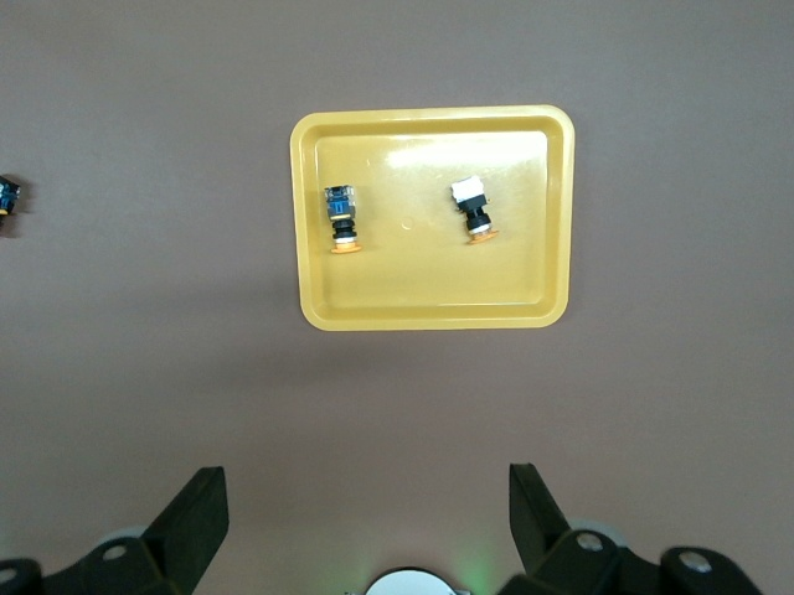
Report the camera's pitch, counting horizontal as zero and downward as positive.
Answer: 78°.
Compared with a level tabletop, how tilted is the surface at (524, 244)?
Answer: 1°.
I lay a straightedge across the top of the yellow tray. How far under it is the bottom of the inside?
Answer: 23 millimeters.
